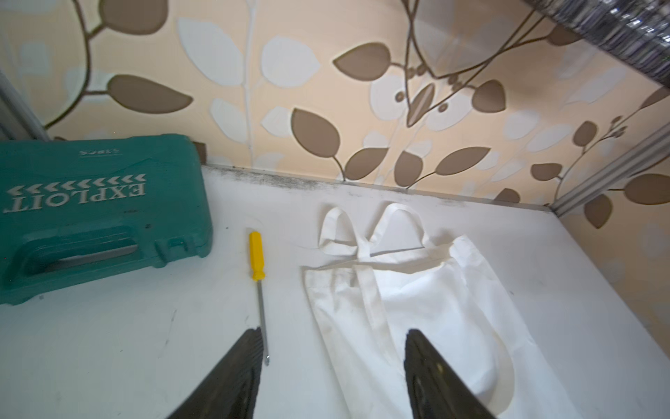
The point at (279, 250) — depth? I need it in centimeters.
The point at (279, 250) is at a depth of 35.8 centimeters.
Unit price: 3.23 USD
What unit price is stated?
The stated unit price is 3.23 USD.
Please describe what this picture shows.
The picture shows a green case marked "EXPLOIT", a screwdriver with a yellow handle and a white bag with handles on a white surface, in front of a leaf-patterned backdrop, with dark gripper fingers at the lower edge.
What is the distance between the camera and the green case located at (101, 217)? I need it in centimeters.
The distance between the lens and the green case located at (101, 217) is 26.1 centimeters.
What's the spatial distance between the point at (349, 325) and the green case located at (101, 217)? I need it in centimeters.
The distance of the point at (349, 325) from the green case located at (101, 217) is about 32.0 centimeters.
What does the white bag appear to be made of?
It appears to be made of fabric.
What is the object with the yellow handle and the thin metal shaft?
It is a screwdriver.
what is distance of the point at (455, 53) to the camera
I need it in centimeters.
The camera is separated from the point at (455, 53) by 34.9 centimeters.
